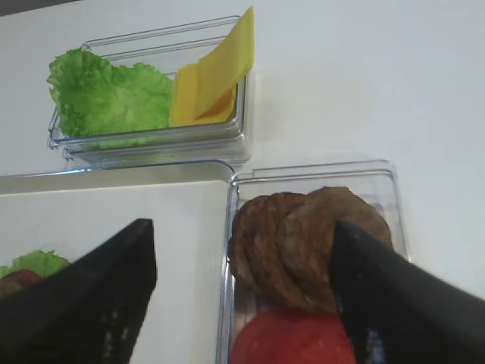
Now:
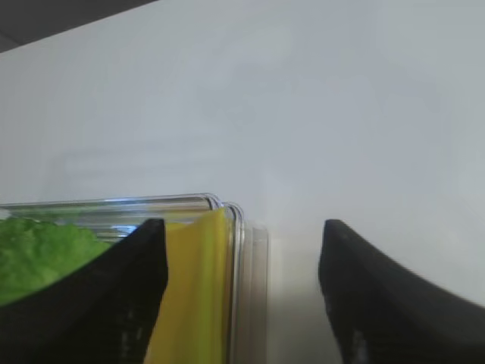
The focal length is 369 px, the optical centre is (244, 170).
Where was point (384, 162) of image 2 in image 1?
[314, 39]
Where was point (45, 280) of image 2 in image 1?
[119, 92]
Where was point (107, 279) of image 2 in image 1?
on the gripper
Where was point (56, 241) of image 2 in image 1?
[127, 74]
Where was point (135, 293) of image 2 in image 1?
on the gripper
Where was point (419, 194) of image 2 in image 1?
[329, 49]
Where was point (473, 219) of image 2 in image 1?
[350, 54]
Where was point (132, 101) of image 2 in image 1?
[167, 24]
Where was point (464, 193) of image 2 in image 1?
[347, 46]
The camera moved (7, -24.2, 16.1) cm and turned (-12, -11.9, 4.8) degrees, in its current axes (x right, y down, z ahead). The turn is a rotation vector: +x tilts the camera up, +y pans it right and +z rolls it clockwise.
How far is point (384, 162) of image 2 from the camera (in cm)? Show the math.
Same point in image 1: (314, 39)
Lens distortion: small
Without the rotation = (314, 39) rotated by (12, 11.9, -4.8) degrees = (394, -80)
Parallax in y = -80 − 162 = -242 px
Pixels from centre = -80 − 170 = -250 px
Depth = (focal length × move down − pixels from centre × move ahead) / parallax = (369 × (-24.2) − (-250) × 16.1) / (-242) = (-8929.8 − (-4025)) / (-242) = -4904.8 / (-242) = 20.3 cm
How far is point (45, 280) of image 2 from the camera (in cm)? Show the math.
Same point in image 1: (119, 92)
Lens distortion: small
Without the rotation = (119, 92) rotated by (12, 11.9, -4.8) degrees = (185, 20)
Parallax in y = 20 − 280 = -260 px
Pixels from centre = 20 − 170 = -150 px
Depth = (focal length × move down − pixels from centre × move ahead) / parallax = (369 × (-24.2) − (-150) × 16.1) / (-260) = (-8929.8 − (-2415)) / (-260) = -6514.8 / (-260) = 25.1 cm
